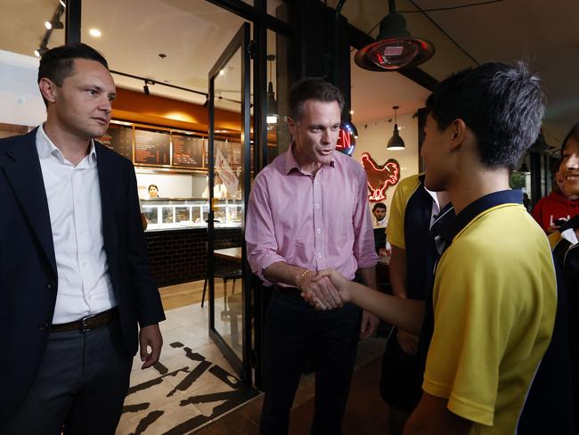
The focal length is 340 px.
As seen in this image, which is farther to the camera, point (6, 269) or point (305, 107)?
point (305, 107)

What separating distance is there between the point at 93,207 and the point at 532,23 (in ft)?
18.0

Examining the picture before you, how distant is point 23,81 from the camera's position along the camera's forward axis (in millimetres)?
1653

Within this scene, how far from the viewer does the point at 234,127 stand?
3.02 metres

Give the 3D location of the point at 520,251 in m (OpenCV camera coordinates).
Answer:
(0.48, 0.07, 0.71)

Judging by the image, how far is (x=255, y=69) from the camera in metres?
2.63

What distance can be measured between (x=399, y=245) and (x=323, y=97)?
798mm

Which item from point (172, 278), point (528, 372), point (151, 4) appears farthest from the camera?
point (172, 278)

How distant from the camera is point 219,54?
4504mm

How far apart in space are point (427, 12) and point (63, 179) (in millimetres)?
4469

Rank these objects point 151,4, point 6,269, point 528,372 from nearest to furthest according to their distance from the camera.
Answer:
1. point 528,372
2. point 6,269
3. point 151,4

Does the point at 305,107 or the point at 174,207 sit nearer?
the point at 305,107

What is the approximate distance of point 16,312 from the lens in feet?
3.63

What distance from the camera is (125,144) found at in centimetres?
652

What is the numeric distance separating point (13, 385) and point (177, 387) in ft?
6.10

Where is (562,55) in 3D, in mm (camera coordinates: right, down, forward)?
(4304, -2549, 5422)

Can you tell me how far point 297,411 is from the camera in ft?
7.97

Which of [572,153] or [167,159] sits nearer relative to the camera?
[572,153]

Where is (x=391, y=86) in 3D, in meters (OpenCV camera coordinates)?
(1.64, -2.10, 5.53)

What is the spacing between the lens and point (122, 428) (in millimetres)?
2227

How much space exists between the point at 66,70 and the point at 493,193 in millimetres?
1440

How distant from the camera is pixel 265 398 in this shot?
5.62 ft

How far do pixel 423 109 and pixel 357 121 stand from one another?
194 centimetres
